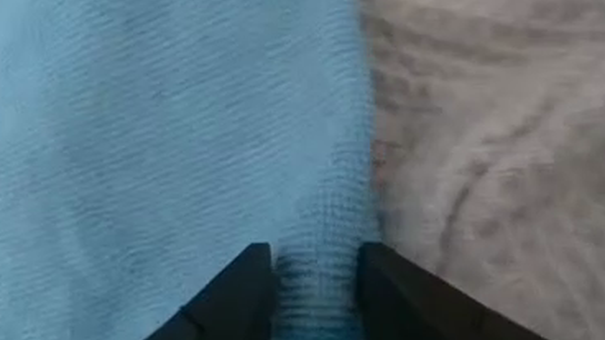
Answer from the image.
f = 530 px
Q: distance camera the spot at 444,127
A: 4.7 inches or so.
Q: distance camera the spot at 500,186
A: 4.1 inches or so.
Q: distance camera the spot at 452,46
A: 5.2 inches or so.
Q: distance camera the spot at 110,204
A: 5.6 inches or so.
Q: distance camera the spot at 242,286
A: 3.2 inches or so.
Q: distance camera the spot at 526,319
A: 3.9 inches or so.
